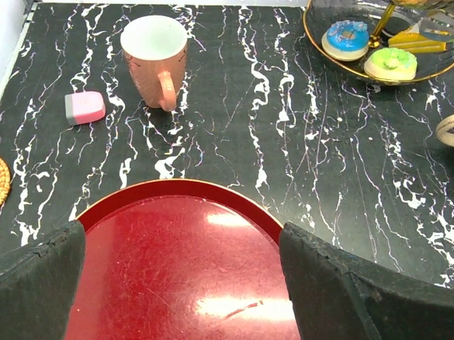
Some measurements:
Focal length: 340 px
**Question:** Could you work out the distance between the pink block located at (84, 104) and the red tray located at (181, 308) (inches)?
**Answer:** 11.9 inches

**Question:** How wide is the pink block from the gripper's point of view (inches)?
**Answer:** 2.1 inches

**Question:** Which is the far one, the blue donut or the red tray?
**Answer:** The blue donut

